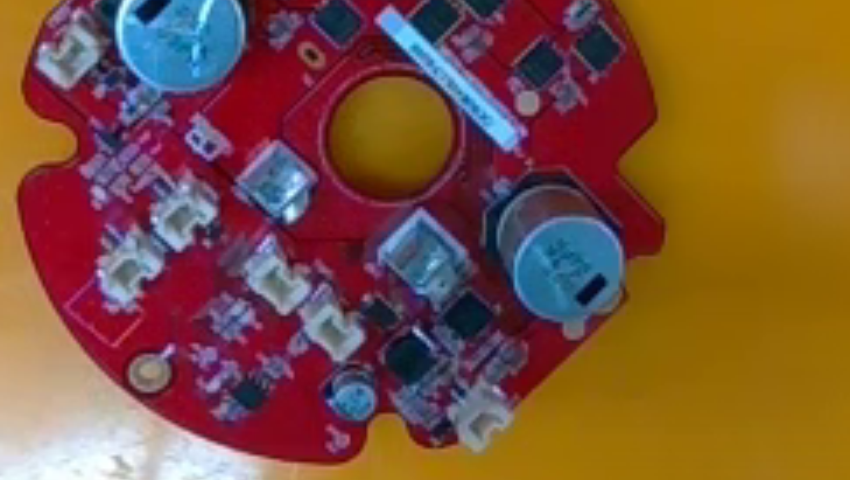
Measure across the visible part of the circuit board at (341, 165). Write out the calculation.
True size ≈ 8.0 cm
Edges: (74, 151), (619, 180)
Size in pixels = √((619 - 74)² + (180 - 151)²) = 546 px
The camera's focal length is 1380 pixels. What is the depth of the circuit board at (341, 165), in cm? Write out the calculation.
Distance from the camera = focal length · true size / size in pixels = 1380 · 8.0 / 546 = 20.2 cm
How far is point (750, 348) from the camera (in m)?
0.231
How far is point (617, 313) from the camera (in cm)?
22.5
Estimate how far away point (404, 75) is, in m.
0.200
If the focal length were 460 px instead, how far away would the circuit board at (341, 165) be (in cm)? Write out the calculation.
Distance from the camera = focal length · true size / size in pixels = 460 · 8.0 / 546 = 6.7 cm
